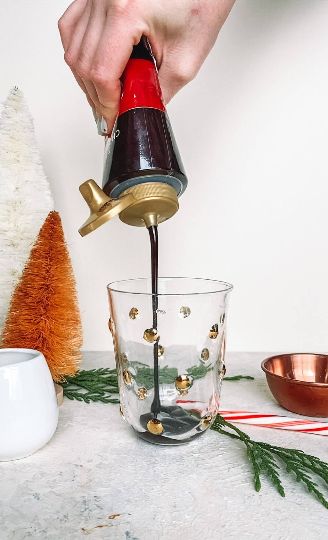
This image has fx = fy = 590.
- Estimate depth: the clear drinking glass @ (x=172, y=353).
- 41.2 cm
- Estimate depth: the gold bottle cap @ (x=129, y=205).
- 40.1 cm
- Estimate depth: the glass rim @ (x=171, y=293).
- 40.7 cm
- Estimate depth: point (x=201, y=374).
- 40.8 cm
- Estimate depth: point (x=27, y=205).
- 54.6 cm
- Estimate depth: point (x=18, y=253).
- 54.2 cm
